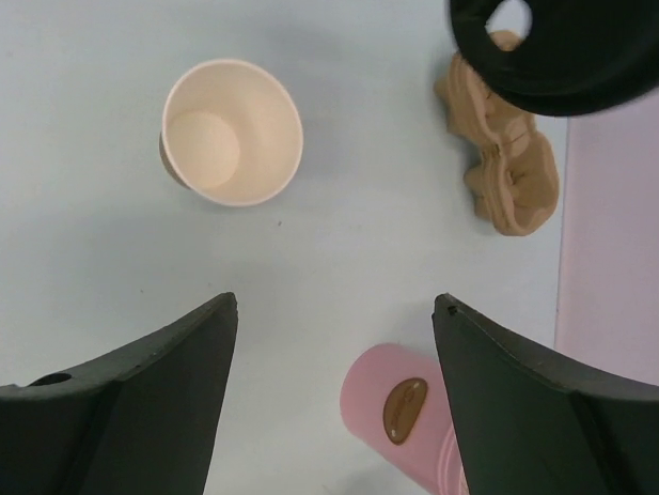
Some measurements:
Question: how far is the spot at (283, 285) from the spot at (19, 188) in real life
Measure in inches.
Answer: My estimate is 8.1in.

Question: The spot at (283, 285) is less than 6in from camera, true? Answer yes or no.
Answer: no

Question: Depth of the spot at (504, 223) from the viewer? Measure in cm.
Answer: 44.6cm or so.

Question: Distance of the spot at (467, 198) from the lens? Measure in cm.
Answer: It's about 49.3cm away.

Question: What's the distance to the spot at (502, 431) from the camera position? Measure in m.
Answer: 0.086m.

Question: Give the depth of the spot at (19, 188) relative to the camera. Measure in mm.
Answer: It's roughly 276mm from the lens.

